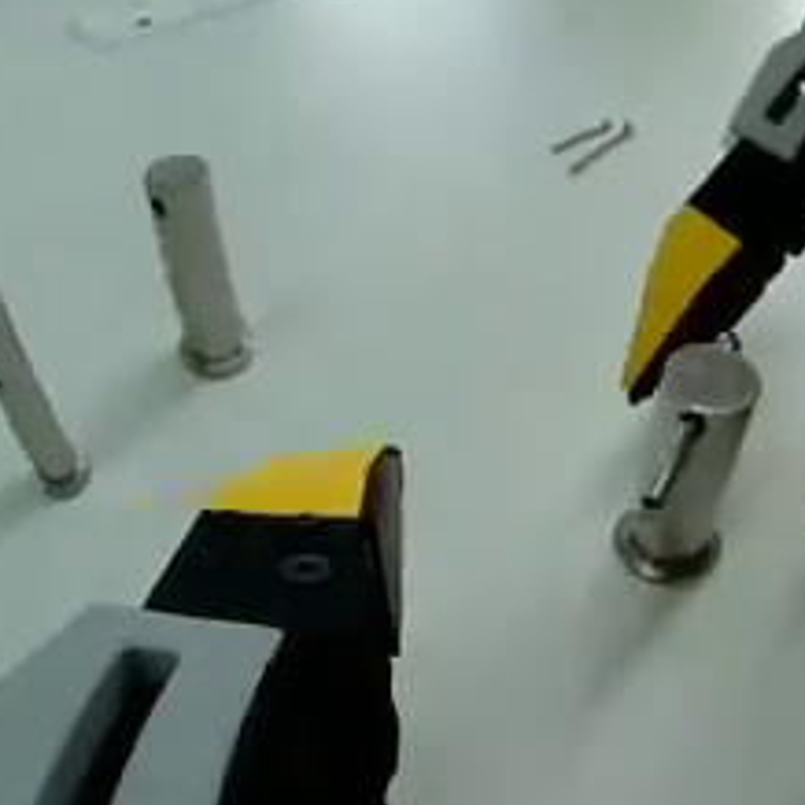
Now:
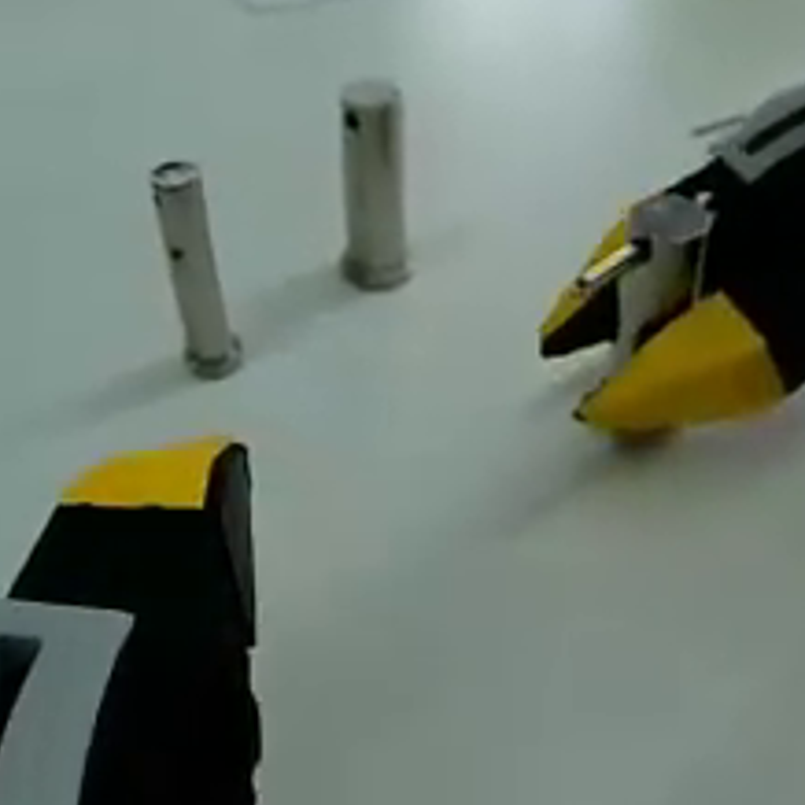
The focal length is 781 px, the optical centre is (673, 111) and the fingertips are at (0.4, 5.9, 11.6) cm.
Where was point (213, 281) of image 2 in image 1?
[41, 401]
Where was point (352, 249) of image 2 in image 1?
[187, 336]
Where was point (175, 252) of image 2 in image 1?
out of view
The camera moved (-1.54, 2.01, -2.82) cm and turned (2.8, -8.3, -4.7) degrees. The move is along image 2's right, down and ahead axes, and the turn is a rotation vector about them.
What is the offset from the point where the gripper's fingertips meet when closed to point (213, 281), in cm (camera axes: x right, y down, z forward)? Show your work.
Match in image 1: (41, 401)
Lens distortion: too large to triangulate
Depth ≈ 18.0 cm
Right of the camera ≈ -12.4 cm
Down from the camera ≈ 4.6 cm
From the fingertips = (right, down, depth) - fingertips = (-12.4, 4.6, 18.0) - (0.4, 5.9, 11.6) = (-12.8, -1.3, 6.4) cm
Between the fingers? no
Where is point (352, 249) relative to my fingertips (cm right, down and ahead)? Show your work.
Match in image 1: (187, 336)
Lens distortion: too large to triangulate
Depth ≈ 23.5 cm
Right of the camera ≈ -10.4 cm
Down from the camera ≈ 4.5 cm
From the fingertips = (right, down, depth) - fingertips = (-10.4, 4.5, 23.5) - (0.4, 5.9, 11.6) = (-10.8, -1.4, 11.9) cm
Between the fingers? no
